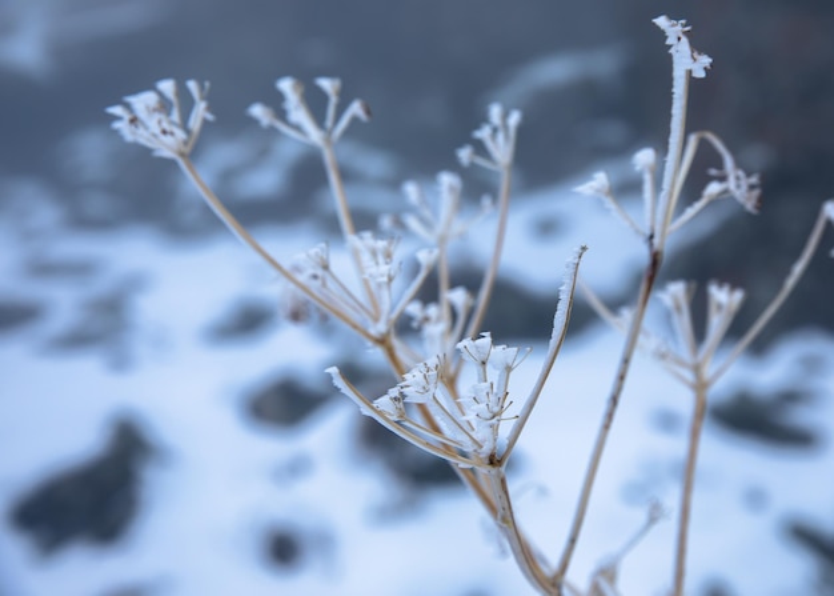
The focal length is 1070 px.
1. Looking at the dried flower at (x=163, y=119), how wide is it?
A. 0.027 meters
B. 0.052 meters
A
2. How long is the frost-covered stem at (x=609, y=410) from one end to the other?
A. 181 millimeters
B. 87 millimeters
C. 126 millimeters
B
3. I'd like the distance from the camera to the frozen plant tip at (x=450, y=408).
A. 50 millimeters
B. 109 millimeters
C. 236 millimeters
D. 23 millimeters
C
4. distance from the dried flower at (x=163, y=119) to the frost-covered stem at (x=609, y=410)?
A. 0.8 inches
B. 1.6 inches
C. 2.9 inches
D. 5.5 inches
D
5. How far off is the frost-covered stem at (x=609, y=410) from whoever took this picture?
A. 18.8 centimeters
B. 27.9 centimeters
B
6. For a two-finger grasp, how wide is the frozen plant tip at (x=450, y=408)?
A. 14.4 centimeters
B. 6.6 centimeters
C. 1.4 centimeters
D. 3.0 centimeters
D
